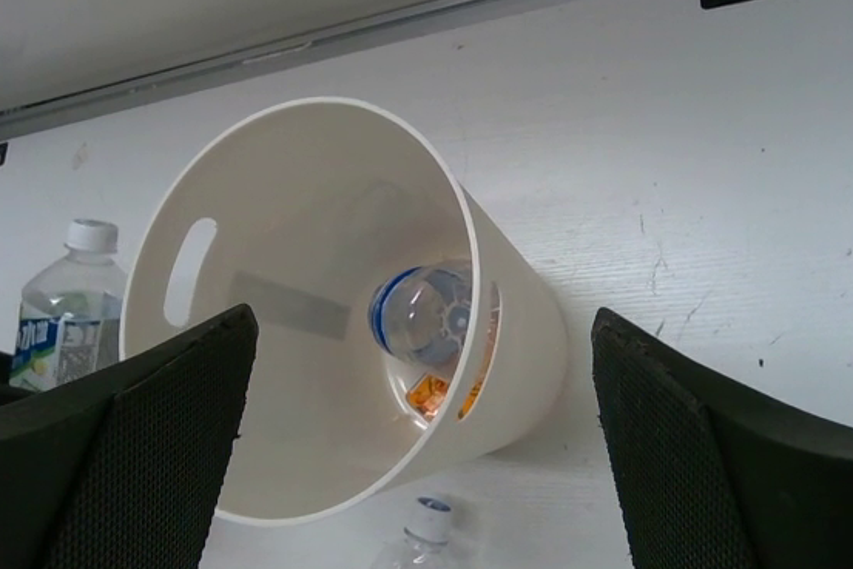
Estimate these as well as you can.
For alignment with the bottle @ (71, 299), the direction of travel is left.
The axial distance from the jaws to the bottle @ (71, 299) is 14 centimetres.
